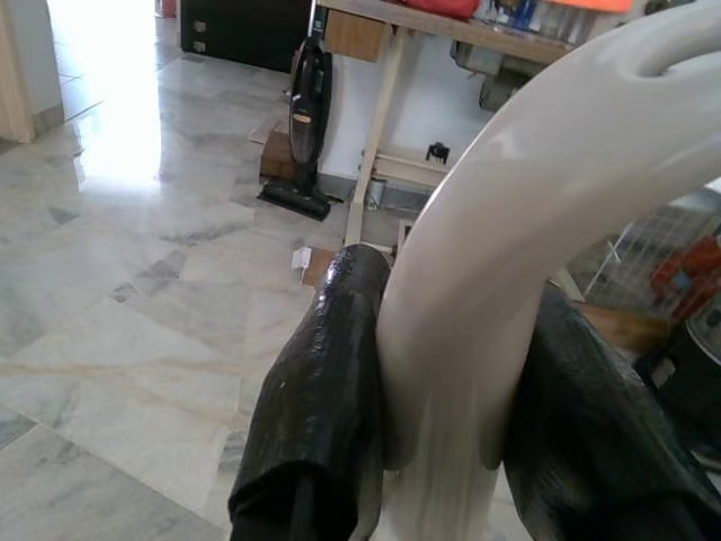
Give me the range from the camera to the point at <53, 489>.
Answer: Approximately 731 millimetres.
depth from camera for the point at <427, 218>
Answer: Approximately 60 millimetres.
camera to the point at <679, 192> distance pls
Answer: Approximately 61 millimetres.
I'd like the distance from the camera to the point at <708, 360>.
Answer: Approximately 1019 millimetres.
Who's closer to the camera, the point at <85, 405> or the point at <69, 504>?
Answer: The point at <69, 504>.
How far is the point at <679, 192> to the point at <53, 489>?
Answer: Approximately 937 millimetres.
